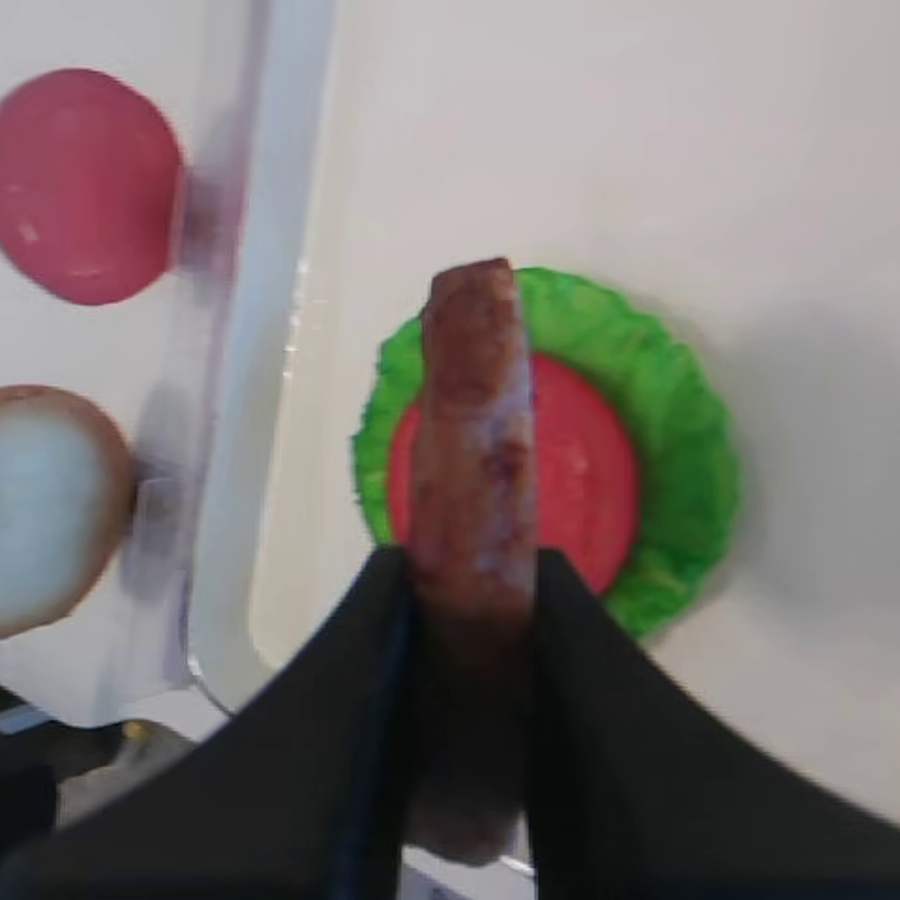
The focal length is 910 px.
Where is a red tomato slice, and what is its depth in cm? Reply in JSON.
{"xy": [77, 179], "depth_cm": 31.3}
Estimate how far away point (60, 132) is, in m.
0.31
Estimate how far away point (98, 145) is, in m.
0.32
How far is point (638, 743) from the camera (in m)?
0.07
